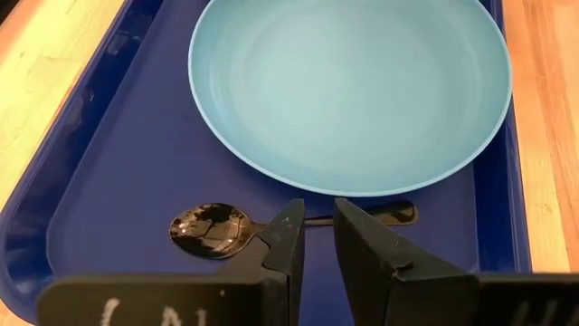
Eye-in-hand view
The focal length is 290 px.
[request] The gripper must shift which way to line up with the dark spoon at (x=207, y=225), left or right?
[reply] left
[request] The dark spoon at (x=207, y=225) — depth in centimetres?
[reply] ~19.6 centimetres
